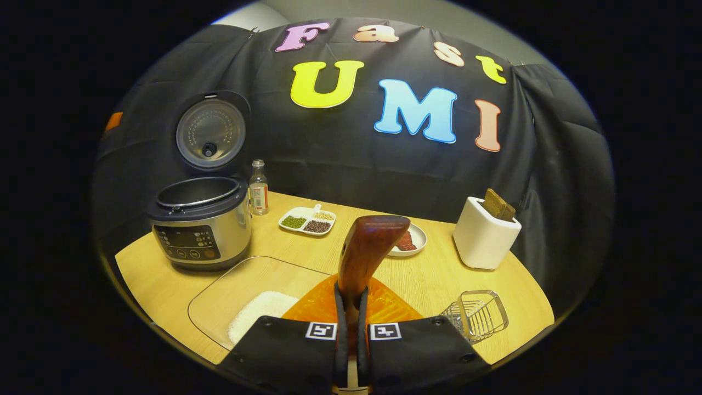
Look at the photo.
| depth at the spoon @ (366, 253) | 0.085 m |
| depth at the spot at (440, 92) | 0.605 m |
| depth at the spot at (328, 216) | 0.588 m |
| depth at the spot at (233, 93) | 0.249 m |
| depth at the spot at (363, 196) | 0.800 m |
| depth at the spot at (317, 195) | 0.812 m |
